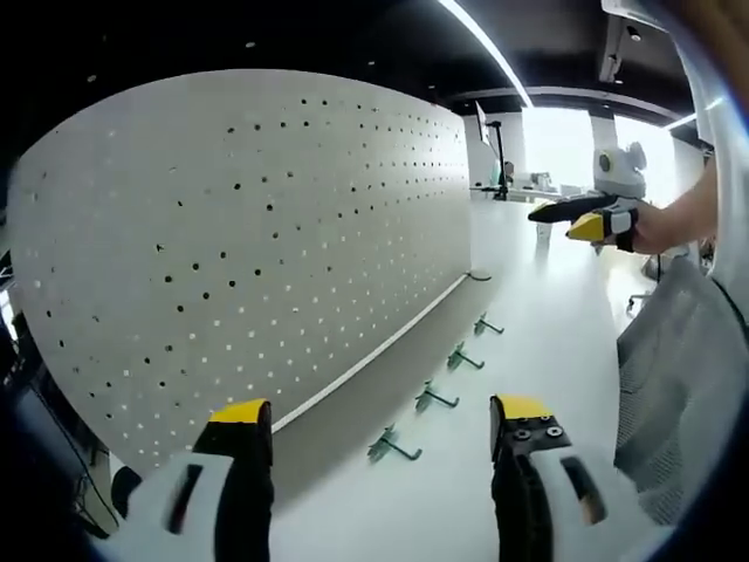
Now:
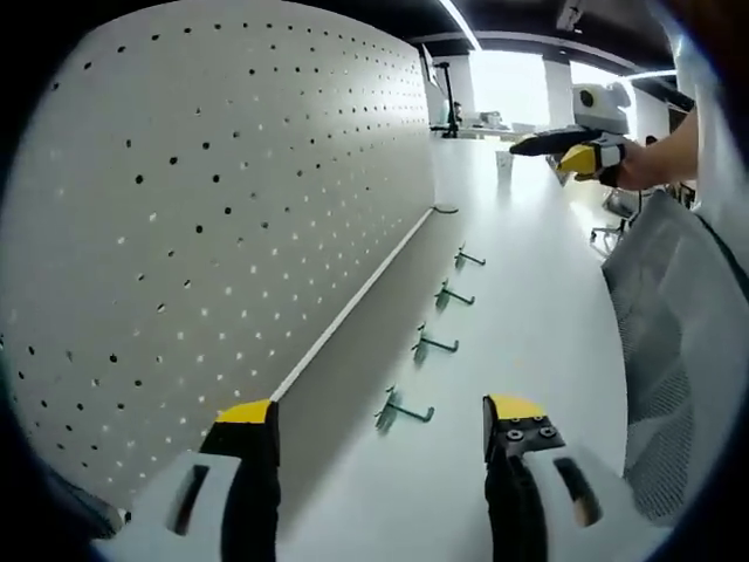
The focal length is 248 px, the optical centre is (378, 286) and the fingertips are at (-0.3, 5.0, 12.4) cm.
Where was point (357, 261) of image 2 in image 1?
[384, 318]
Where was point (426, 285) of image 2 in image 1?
[444, 344]
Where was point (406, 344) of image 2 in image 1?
[411, 394]
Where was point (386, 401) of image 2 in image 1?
[380, 436]
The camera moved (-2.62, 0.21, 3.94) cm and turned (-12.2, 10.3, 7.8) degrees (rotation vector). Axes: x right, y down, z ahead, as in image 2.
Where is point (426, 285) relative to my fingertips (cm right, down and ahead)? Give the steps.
Same point in image 1: (444, 344)
Lens distortion: too large to triangulate
Depth ≈ 32.7 cm
Right of the camera ≈ 6.5 cm
Down from the camera ≈ -0.1 cm
Offset = (right, down, depth) - fingertips = (6.5, -0.1, 32.7) - (-0.3, 5.0, 12.4) = (6.8, -5.1, 20.3) cm
Would closing now pinch that exact spot? no
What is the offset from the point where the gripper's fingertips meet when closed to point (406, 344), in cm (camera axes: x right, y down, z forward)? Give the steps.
Same point in image 1: (411, 394)
Lens distortion: too large to triangulate
Depth ≈ 25.7 cm
Right of the camera ≈ 3.0 cm
Down from the camera ≈ 6.2 cm
Offset = (right, down, depth) - fingertips = (3.0, 6.2, 25.7) - (-0.3, 5.0, 12.4) = (3.3, 1.2, 13.3) cm
Would closing now pinch that exact spot? no
